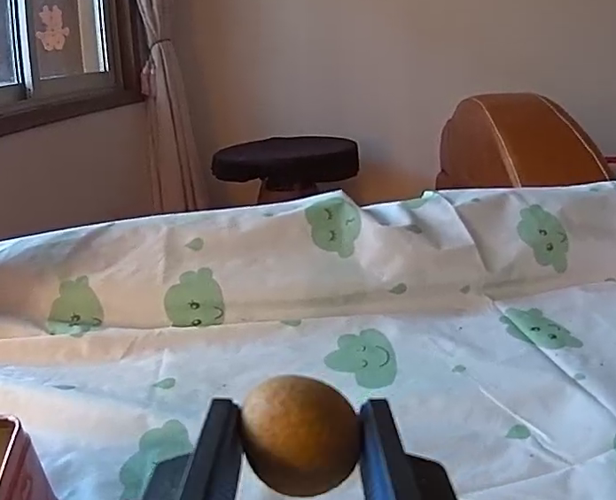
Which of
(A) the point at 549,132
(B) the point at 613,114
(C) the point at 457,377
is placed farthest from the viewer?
(B) the point at 613,114

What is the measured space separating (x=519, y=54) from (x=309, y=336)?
2307 millimetres

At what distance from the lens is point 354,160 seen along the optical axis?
7.018ft

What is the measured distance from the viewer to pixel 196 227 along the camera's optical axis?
0.420 m

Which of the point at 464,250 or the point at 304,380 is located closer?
the point at 304,380

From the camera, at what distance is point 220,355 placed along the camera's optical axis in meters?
0.341

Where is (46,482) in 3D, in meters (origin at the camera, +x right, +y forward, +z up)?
(-0.120, 0.211, -0.106)

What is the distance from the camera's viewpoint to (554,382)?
28.1cm

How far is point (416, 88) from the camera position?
93.32 inches

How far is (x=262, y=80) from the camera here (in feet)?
8.114

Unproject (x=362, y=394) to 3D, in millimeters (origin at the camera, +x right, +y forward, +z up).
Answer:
(30, 293, -80)

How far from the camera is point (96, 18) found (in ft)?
6.678

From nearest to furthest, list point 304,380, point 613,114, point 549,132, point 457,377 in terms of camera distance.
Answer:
point 304,380, point 457,377, point 549,132, point 613,114

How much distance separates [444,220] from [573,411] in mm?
208

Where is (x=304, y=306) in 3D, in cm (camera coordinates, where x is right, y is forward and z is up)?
(-0.3, 38.6, -4.0)

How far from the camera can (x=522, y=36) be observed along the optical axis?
2.191 metres

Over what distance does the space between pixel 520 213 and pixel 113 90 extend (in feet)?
6.643

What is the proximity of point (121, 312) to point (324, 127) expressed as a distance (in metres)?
2.222

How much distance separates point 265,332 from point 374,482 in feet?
0.909

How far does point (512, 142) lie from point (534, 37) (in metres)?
1.240

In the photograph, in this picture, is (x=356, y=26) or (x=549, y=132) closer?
(x=549, y=132)

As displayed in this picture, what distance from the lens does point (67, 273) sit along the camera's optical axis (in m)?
0.385
